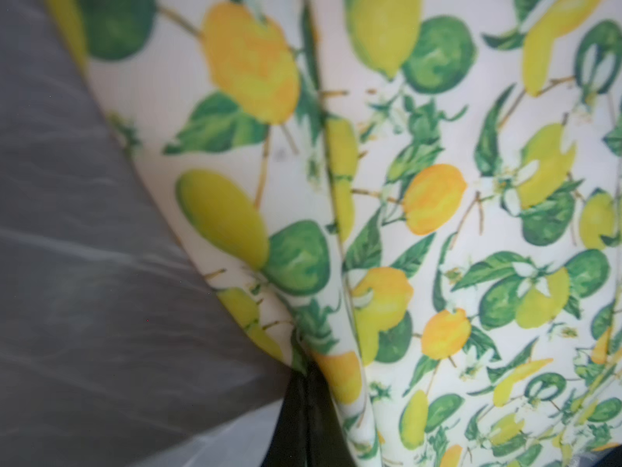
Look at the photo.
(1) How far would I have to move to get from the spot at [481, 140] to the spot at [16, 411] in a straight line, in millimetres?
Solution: approx. 148 mm
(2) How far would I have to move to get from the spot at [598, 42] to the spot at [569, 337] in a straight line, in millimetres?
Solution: approx. 117 mm
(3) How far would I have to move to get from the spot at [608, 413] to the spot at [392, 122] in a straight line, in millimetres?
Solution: approx. 225 mm
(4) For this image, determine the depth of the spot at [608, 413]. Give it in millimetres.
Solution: approx. 163 mm
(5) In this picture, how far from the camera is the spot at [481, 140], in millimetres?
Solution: approx. 80 mm
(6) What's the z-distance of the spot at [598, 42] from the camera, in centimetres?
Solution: approx. 8.0 cm
